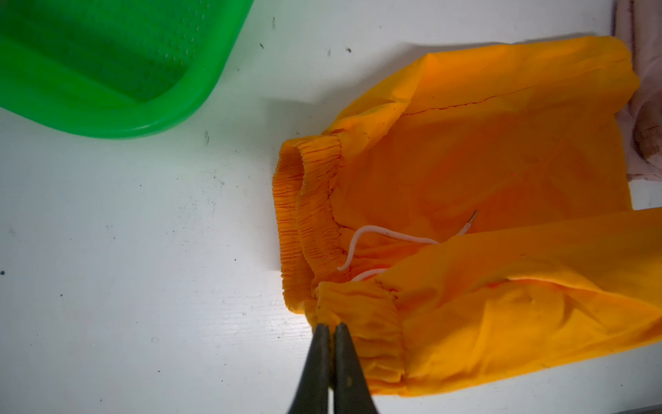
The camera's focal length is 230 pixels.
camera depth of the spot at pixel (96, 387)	210 mm
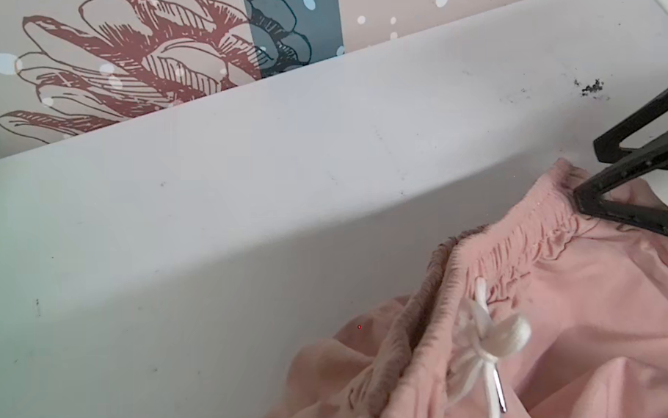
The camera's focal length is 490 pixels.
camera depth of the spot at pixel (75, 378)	316 mm
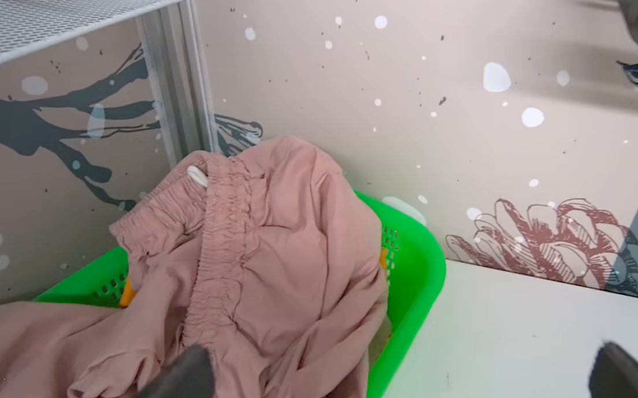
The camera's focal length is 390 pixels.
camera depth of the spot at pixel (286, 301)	359 mm
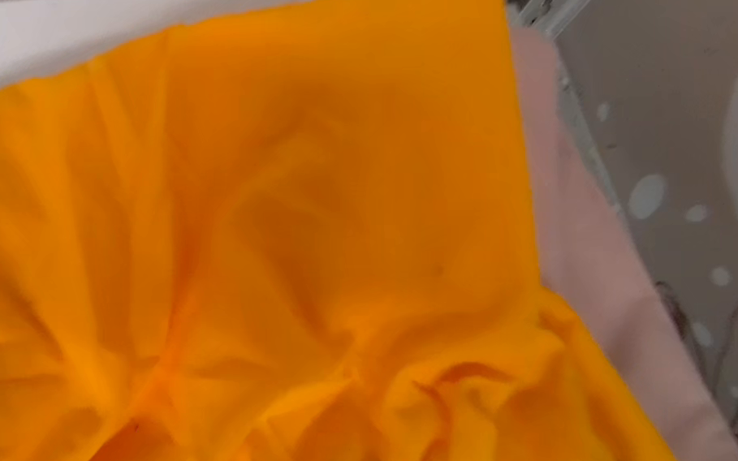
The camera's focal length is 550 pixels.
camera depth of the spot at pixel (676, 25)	336 mm
